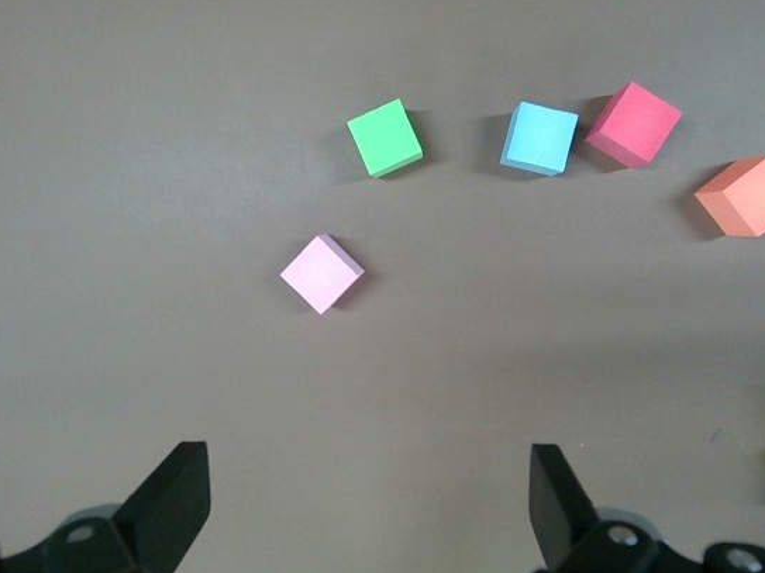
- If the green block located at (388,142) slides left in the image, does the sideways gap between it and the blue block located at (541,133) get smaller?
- no
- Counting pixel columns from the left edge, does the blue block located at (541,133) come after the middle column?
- yes
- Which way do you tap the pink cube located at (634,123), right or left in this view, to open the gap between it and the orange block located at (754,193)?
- left
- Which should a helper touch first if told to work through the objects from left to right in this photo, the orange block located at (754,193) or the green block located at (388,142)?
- the green block
